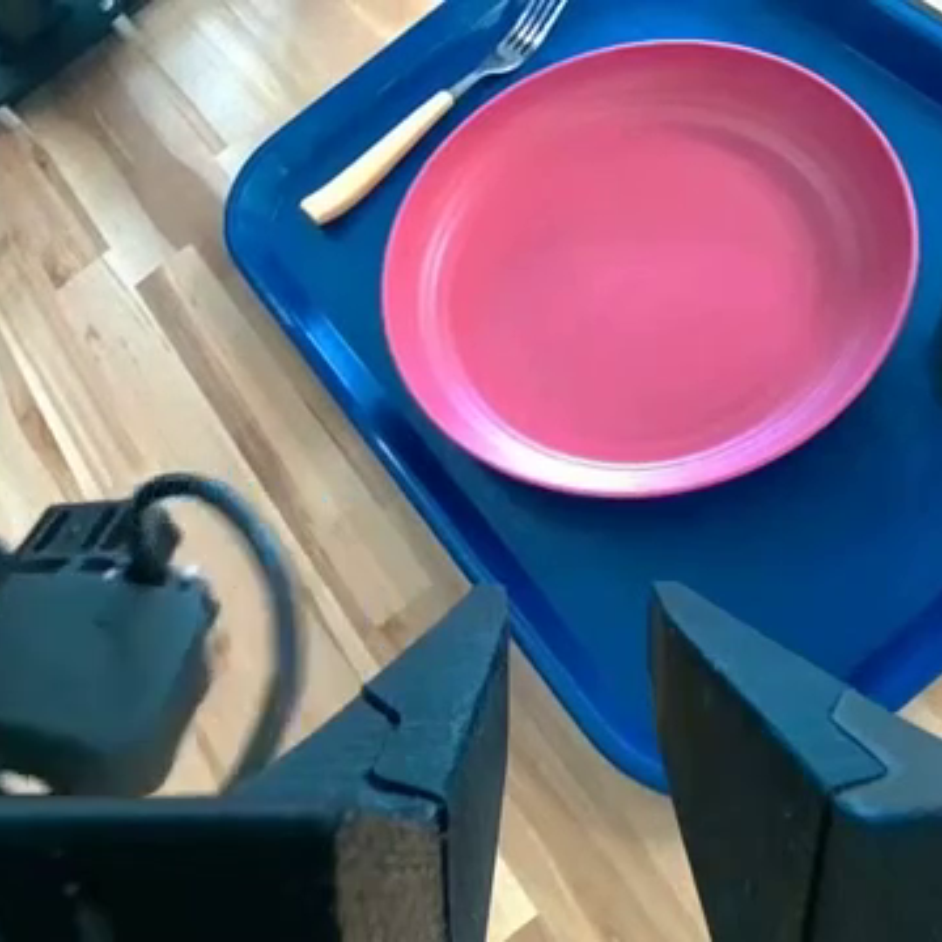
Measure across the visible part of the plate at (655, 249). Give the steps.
Physical span ≈ 25.0 cm
Opposite edges: (385, 269), (914, 269)
Span in the image = 914 - 385 = 529 px
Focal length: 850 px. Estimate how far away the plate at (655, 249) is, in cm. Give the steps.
Depth = focal length × physical span / span in the image = 850 × 25.0 / 529 = 40.2 cm
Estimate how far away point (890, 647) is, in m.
0.35
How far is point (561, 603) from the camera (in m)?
0.39
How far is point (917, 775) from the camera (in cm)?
6.0
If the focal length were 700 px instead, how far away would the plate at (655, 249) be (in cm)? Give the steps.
Depth = focal length × physical span / span in the image = 700 × 25.0 / 529 = 33.1 cm
